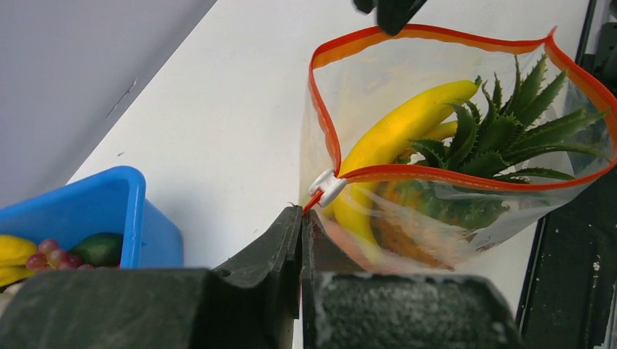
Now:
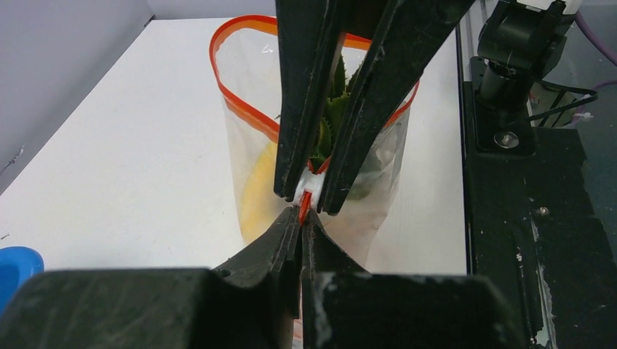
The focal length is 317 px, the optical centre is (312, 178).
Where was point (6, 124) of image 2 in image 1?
[125, 58]
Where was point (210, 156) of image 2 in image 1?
[288, 107]
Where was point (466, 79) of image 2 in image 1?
[588, 51]
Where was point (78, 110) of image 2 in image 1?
[179, 49]
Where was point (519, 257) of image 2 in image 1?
[596, 266]
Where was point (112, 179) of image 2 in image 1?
[201, 117]
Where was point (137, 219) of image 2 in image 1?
[218, 156]
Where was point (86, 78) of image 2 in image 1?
[188, 19]
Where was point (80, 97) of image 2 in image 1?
[182, 36]
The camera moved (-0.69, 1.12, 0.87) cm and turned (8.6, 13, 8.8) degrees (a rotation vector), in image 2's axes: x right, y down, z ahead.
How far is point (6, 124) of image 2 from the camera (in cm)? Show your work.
Same point in image 1: (125, 58)
Lens distortion: small
Corrected for the turn = (125, 58) rotated by (-8.6, -13, -8.8) degrees = (6, 132)
Shift in y = 132 − 124 = 8 px, too small to triangulate
Estimated depth ≈ 54.2 cm
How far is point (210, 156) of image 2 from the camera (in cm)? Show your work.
Same point in image 1: (288, 107)
Lens distortion: small
Corrected for the turn = (288, 107) rotated by (-8.6, -13, -8.8) degrees = (207, 164)
Shift in y = 164 − 156 = 8 px, too small to triangulate
Estimated depth ≈ 48.7 cm
